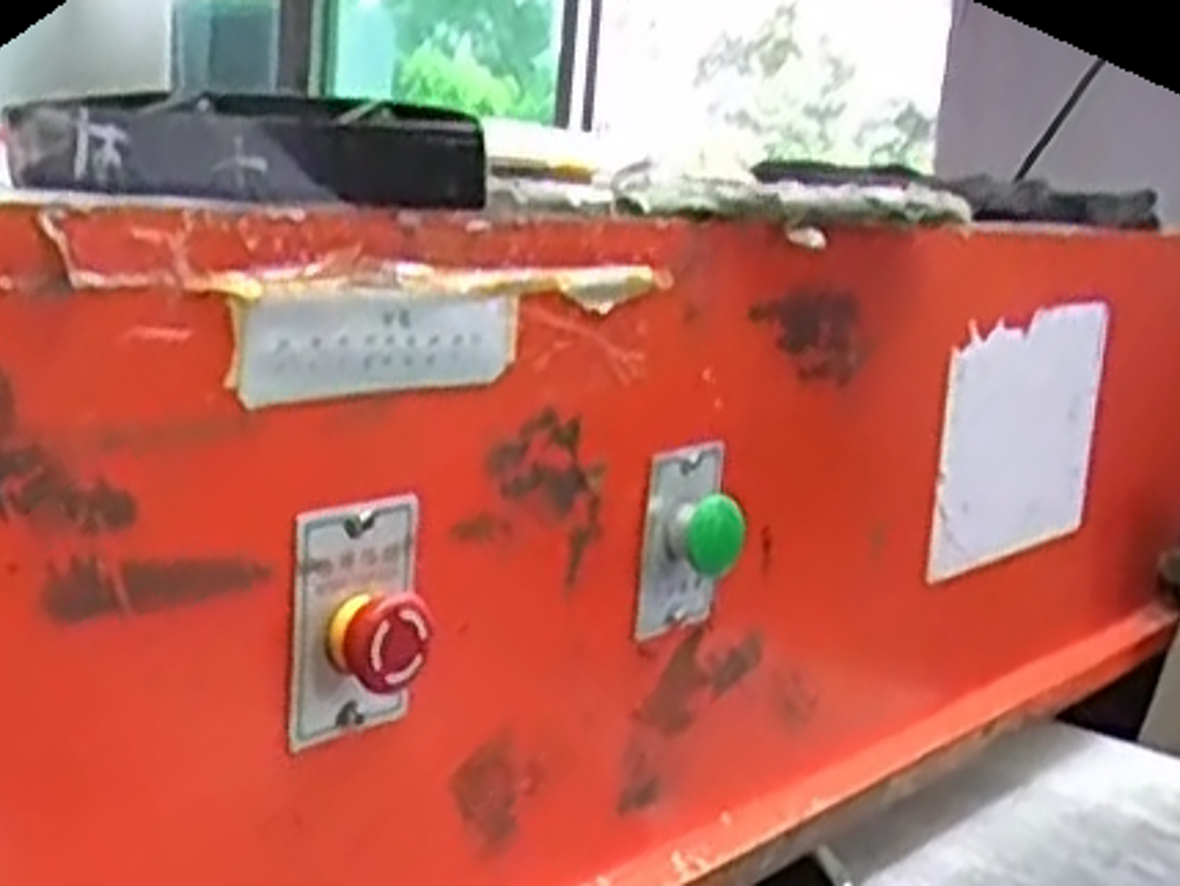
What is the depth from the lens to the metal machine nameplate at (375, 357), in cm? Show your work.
Edges: (235, 356), (516, 329)
Physical span across the line of sight ≈ 10.4 cm
Apparent span = sqrt((516 - 235)^2 + (356 - 329)^2) = 282 px
Focal length ≈ 1620 px
Depth = focal length * physical span / apparent span = 1620 * 10.4 / 282 = 59.7 cm
